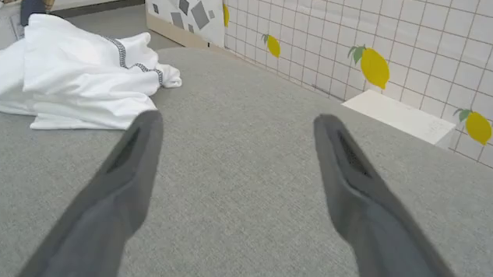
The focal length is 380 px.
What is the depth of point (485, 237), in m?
0.276
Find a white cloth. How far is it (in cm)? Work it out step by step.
Position in the image: (74, 78)
Opposite edges: (74, 127), (92, 33)
Apparent span = sqrt((92 - 74)^2 + (127 - 33)^2) = 96 px
Actual span: about 10.1 cm
Distance = focal length * actual span / apparent span = 380 * 10.1 / 96 = 40.0 cm
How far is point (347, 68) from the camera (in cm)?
101.4
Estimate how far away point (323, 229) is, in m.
0.281
